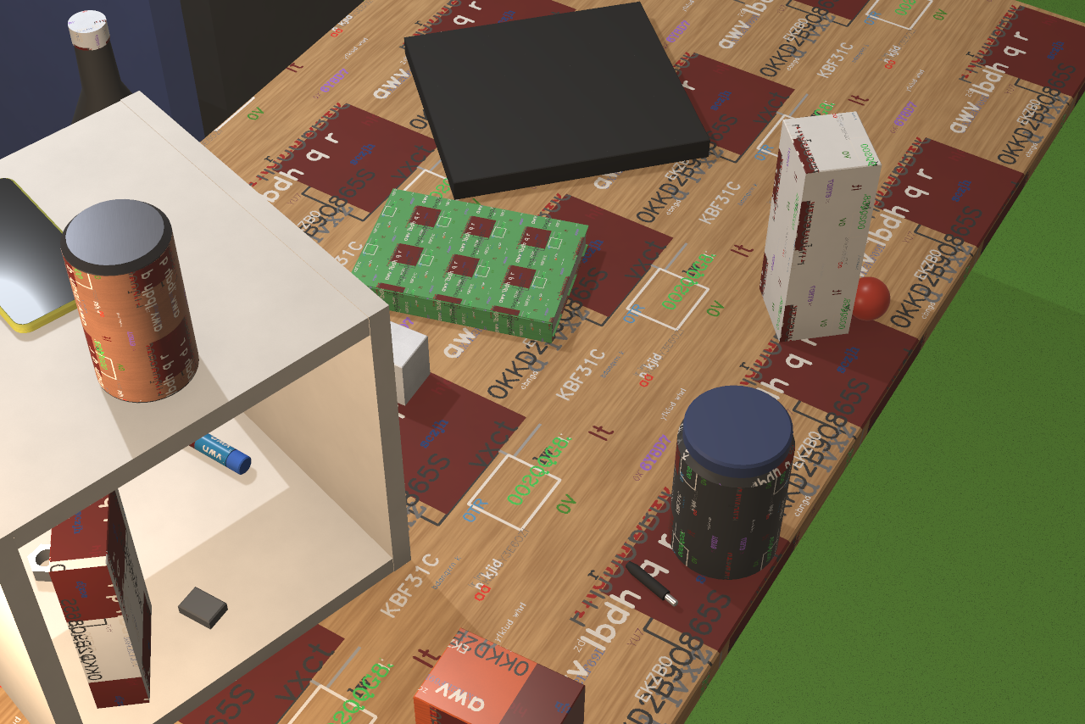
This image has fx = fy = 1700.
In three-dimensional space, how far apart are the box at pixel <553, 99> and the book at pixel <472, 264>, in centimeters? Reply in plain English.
A straight line from the box at pixel <553, 99> to the book at pixel <472, 264> would be 25 cm long.
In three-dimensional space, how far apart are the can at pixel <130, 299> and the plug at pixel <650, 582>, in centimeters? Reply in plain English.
A straight line from the can at pixel <130, 299> to the plug at pixel <650, 582> would be 51 cm long.
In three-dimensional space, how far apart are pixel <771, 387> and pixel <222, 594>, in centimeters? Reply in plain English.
A straight line from pixel <771, 387> to pixel <222, 594> would be 51 cm long.
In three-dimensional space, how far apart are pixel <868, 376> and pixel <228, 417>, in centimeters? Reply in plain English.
A straight line from pixel <868, 376> to pixel <228, 417> would be 63 cm long.
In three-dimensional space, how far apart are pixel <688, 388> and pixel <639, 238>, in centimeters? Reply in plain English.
A straight line from pixel <688, 388> to pixel <639, 238> would be 19 cm long.
